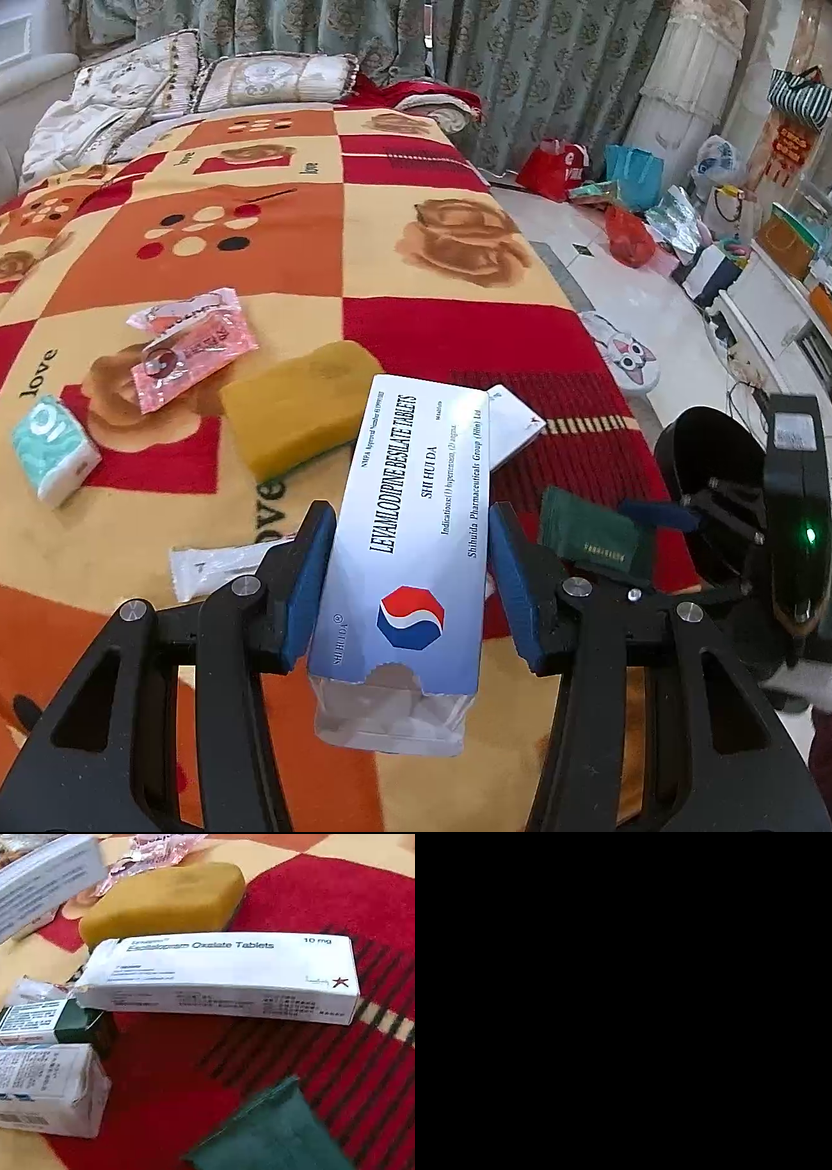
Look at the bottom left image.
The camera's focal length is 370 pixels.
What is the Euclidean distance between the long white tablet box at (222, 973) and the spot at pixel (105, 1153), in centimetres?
Close to 8.8 centimeters.
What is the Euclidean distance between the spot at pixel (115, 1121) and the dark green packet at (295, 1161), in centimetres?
Close to 8.1 centimeters.
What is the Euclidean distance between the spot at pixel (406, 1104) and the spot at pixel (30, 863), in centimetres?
Close to 16.6 centimeters.
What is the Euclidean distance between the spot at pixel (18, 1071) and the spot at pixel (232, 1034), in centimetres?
Close to 9.8 centimeters.
